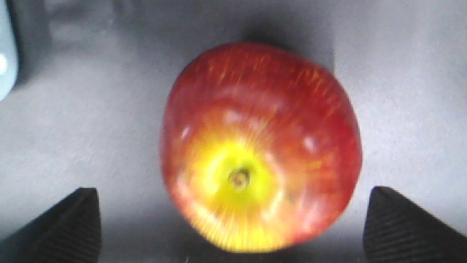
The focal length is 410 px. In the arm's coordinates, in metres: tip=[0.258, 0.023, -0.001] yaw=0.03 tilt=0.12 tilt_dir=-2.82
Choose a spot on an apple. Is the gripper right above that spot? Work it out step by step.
Apple: pixel (261, 149)
Where the gripper would land: (244, 193)
Error right in the image ~ 0.005 m
Error up in the image ~ 0.016 m
Image right, in the arm's axes = (cos(yaw), sin(yaw)) = (cos(0.03), sin(0.03)) = (1.000, 0.030)
Image up, in the arm's axes = (-sin(yaw), cos(yaw)) = (-0.030, 1.000)
Move = error right * image right + error up * image up = 0.005 * (1.000, 0.030) + 0.016 * (-0.030, 1.000) = (0.005, 0.016) m
New position = tip + move = (0.258, 0.023) + (0.005, 0.016) = (0.263, 0.039) m
Length of the move = sqrt(0.005**2 + 0.016**2) = 0.017 m
Lined up (within 0.02 m)? 0.017 < 0.02, so yes
